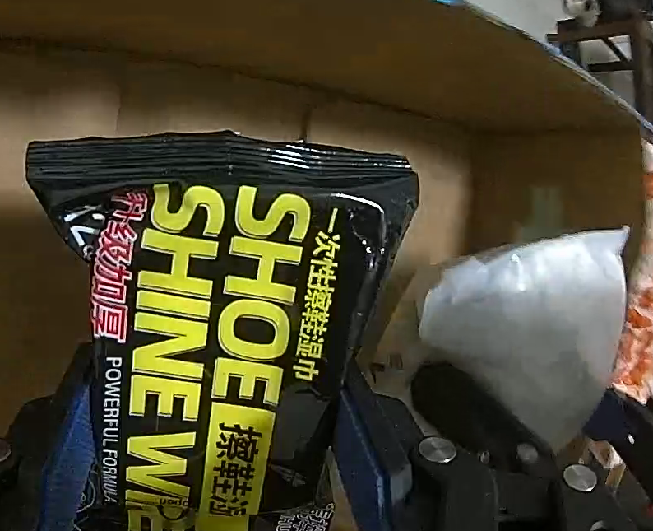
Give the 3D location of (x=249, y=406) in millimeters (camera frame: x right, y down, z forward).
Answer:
(-15, 30, 103)

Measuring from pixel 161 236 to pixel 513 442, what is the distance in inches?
4.07

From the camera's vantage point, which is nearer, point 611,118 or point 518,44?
point 518,44

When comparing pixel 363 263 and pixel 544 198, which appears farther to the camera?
pixel 544 198

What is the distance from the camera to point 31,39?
0.135 meters

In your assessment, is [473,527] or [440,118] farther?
[440,118]

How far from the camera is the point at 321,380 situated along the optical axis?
106mm

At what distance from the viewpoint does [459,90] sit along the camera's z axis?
0.188 meters

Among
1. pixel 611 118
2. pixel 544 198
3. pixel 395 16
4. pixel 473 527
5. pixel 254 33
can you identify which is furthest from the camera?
pixel 544 198

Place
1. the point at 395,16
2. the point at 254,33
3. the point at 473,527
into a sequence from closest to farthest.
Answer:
1. the point at 473,527
2. the point at 395,16
3. the point at 254,33

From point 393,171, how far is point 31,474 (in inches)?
3.54

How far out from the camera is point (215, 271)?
97 mm

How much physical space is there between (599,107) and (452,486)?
17.3 centimetres

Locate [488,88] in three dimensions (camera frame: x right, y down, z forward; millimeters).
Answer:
(65, -65, 179)

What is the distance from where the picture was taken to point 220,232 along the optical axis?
0.314ft

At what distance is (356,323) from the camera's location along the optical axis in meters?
0.106

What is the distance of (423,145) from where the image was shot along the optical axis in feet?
0.845

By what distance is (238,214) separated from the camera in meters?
0.096

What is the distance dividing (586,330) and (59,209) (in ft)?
0.496

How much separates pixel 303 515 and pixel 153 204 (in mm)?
81

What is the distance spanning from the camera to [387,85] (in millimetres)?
190

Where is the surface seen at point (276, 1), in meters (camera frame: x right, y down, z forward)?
(-0.010, -0.064, 0.110)

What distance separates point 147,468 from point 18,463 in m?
0.038
